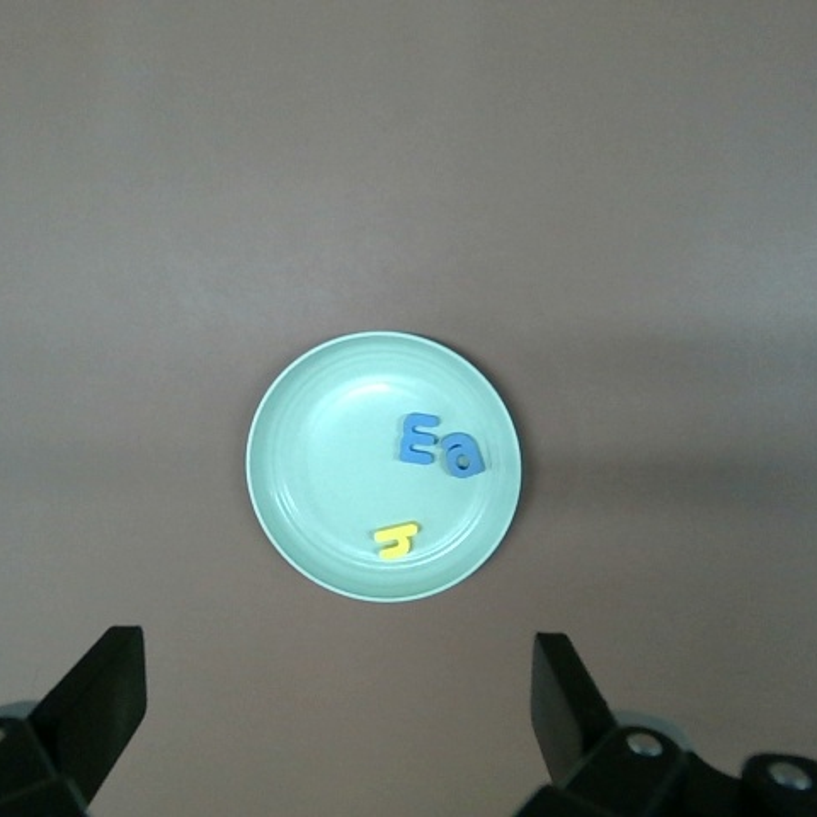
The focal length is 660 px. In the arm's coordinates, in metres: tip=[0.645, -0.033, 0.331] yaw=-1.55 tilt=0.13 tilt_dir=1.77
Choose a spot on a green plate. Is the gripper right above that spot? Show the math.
Green plate: pixel (344, 468)
Where the gripper would land: (423, 450)
Gap right in the picture ≈ -0.060 m
Gap up in the picture ≈ -0.015 m
Picture right, in the arm's axes = (cos(yaw), sin(yaw)) = (cos(-1.55), sin(-1.55)) = (0.021, -1.000)
Picture up, in the arm's axes = (-sin(yaw), cos(yaw)) = (1.000, 0.021)
Move = gap right × picture right + gap up × picture up = -0.060 × (0.021, -1.000) + (-0.015) × (1.000, 0.021) = (-0.016, 0.060) m
Goal = tip + move = (0.645, -0.033) + (-0.016, 0.060) = (0.629, 0.027) m
Length of the move = √((-0.016)² + 0.060²) = 0.062 m
Lined up (within 0.02 m)? 0.062 ≥ 0.02, so no
